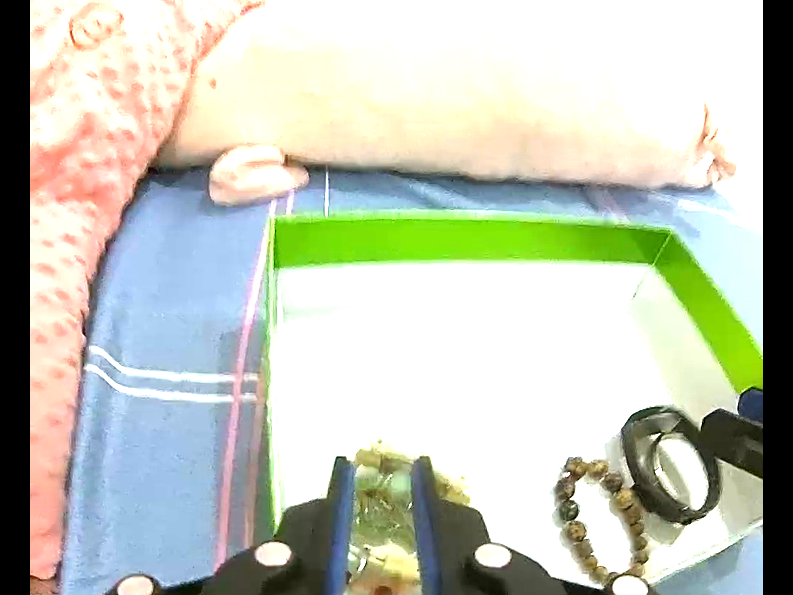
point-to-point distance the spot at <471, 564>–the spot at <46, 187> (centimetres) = 33
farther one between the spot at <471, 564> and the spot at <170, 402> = spot at <170, 402>
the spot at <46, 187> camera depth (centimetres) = 23
